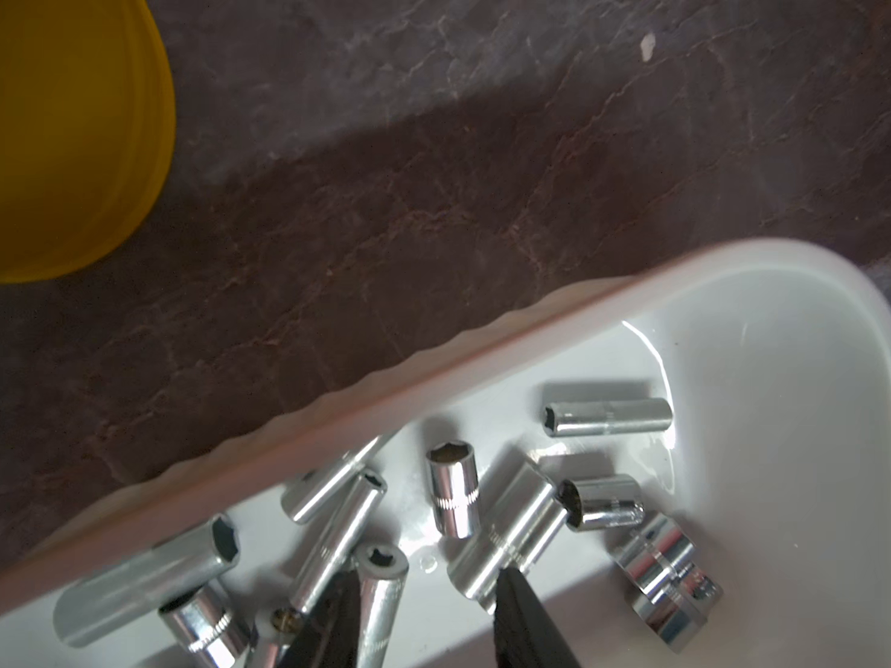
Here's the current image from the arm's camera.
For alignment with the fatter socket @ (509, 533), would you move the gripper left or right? right
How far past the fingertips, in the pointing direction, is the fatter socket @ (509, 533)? 41mm
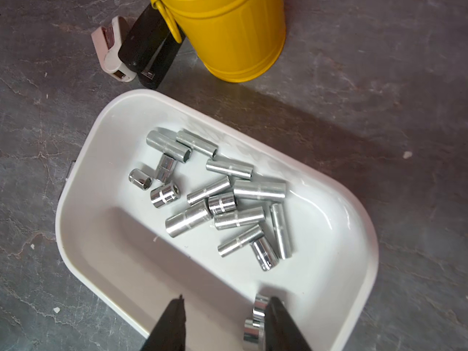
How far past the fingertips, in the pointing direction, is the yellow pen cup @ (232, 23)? 144mm
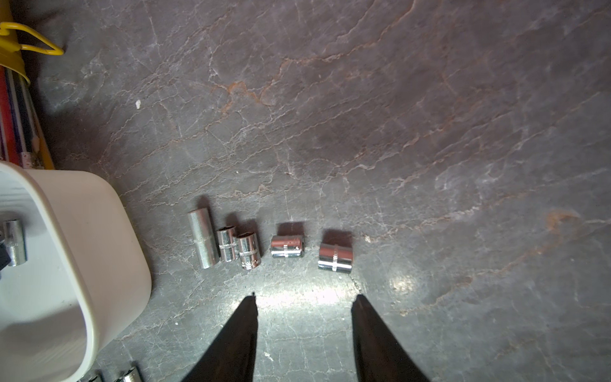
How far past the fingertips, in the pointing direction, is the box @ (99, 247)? 71mm
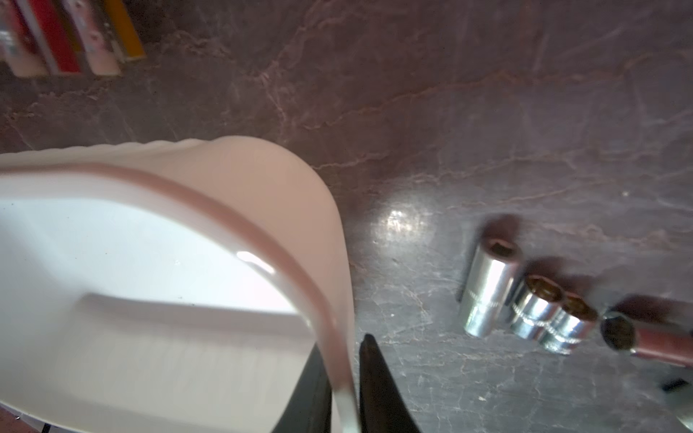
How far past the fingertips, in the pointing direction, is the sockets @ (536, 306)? 19mm
